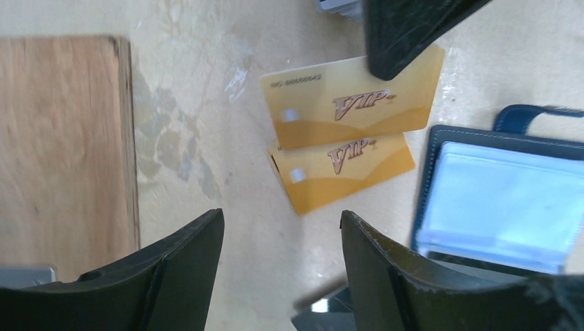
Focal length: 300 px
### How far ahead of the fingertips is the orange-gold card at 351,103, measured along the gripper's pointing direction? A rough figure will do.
5cm

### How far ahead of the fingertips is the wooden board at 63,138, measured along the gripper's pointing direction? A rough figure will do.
8cm

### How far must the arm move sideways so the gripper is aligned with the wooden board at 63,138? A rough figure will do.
16cm to the left

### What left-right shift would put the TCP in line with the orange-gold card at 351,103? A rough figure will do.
4cm to the right

